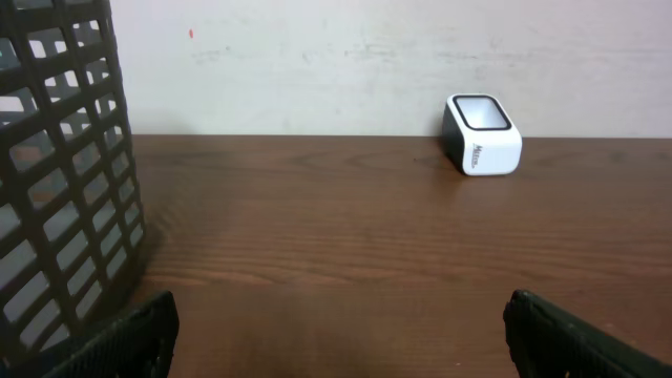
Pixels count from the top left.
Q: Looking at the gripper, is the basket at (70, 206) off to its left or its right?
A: Left, that's it.
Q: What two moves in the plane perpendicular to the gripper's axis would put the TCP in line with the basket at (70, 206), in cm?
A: It's 17.1 centimetres to the left and 3.3 centimetres down in the gripper's frame.
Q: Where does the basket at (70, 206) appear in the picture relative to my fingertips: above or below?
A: In the picture, the basket at (70, 206) is above the fingertips.
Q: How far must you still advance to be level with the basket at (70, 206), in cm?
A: I'd say 11.9 centimetres.
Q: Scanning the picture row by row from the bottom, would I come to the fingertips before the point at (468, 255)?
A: Yes.
